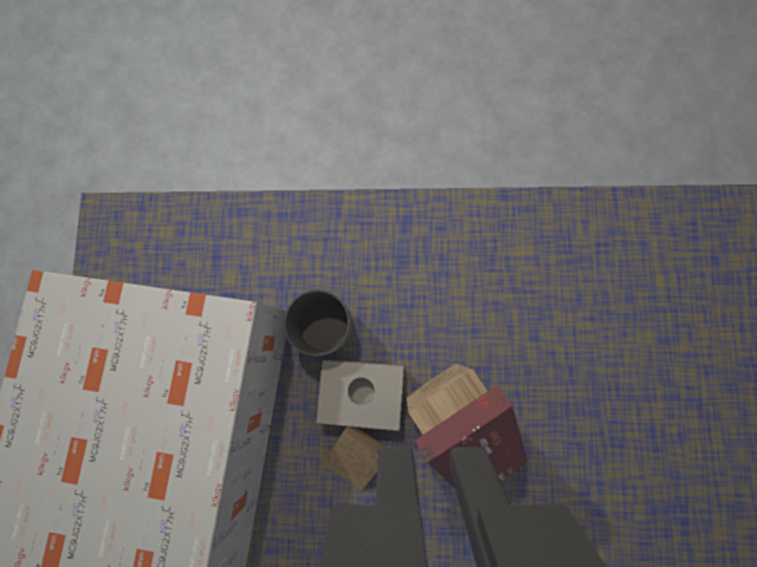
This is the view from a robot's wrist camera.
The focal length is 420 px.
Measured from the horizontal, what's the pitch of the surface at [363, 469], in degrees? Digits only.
43
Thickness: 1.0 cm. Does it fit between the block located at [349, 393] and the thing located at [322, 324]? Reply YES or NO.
NO
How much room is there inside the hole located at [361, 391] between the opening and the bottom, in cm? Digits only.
1.7
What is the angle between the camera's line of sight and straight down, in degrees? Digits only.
9
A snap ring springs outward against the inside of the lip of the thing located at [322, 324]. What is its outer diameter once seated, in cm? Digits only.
5.4
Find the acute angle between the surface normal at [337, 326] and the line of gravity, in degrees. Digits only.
0
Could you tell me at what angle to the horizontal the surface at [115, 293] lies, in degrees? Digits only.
0
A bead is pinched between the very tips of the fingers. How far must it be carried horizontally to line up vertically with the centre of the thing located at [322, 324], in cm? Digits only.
10.0
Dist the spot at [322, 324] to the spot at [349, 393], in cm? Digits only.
7.0
